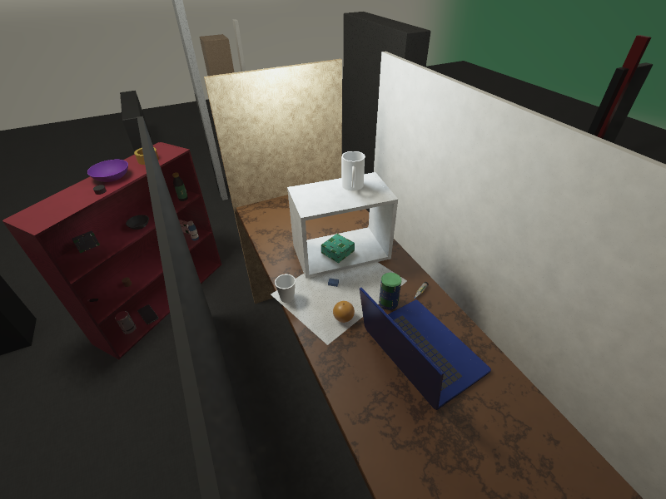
<question>For this image, determine the depth of the spot at <328, 236>.
1) 295 centimeters 2) 81 centimeters 3) 155 centimeters</question>
<answer>3)</answer>
<question>For this image, determine the depth of the can at <390, 291>.
1) 84 centimeters 2) 170 centimeters 3) 241 centimeters 4) 120 centimeters</question>
<answer>4)</answer>
<question>For this image, determine the depth of the box at <337, 248>.
1) 65 centimeters 2) 142 centimeters 3) 29 centimeters</question>
<answer>2)</answer>
<question>For this image, determine the depth of the mug at <353, 170>.
1) 189 centimeters 2) 125 centimeters 3) 285 centimeters 4) 432 centimeters</question>
<answer>2)</answer>
<question>For this image, determine the depth of the laptop at <433, 343>.
1) 204 centimeters 2) 363 centimeters 3) 114 centimeters</question>
<answer>3)</answer>
<question>For this image, determine the depth of the spot at <359, 182>.
1) 31 centimeters 2) 15 centimeters 3) 63 centimeters 4) 131 centimeters</question>
<answer>4)</answer>
<question>What depth would a depth sensor at the camera report for the spot at <370, 408>?
1) 36 centimeters 2) 100 centimeters 3) 60 centimeters 4) 167 centimeters</question>
<answer>2)</answer>
<question>What is the distance between the camera and the spot at <484, 319>?
1) 150 centimeters 2) 72 centimeters 3) 315 centimeters</question>
<answer>1)</answer>
